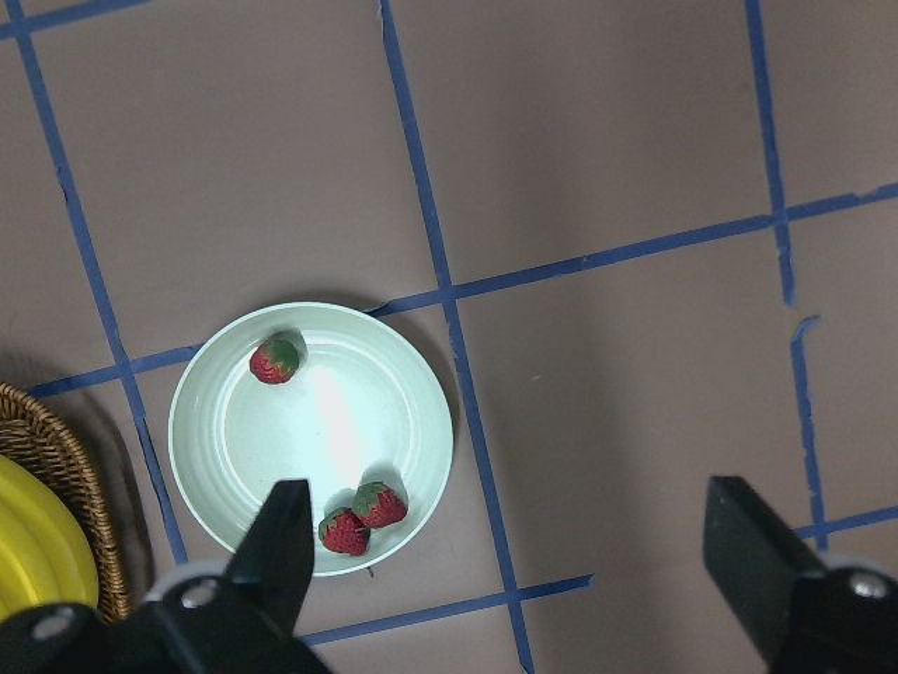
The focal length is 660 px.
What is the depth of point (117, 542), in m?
0.491
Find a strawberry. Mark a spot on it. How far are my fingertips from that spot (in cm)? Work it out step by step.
Where the fingertips would meet: pixel (507, 494), depth ≈ 15.9 cm
Strawberry: pixel (379, 506), depth ≈ 45.7 cm
Ahead = object depth - fingertip depth = 45.7 - 15.9 = 29.8 cm
Right of the fingertips ≈ -6.7 cm
Down from the fingertips ≈ 8.1 cm
Total distance = √(ahead² + right² + down²) = √(29.8² + (-6.7)² + 8.1²) = 31.6 cm
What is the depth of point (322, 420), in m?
0.475
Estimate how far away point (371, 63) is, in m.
0.437
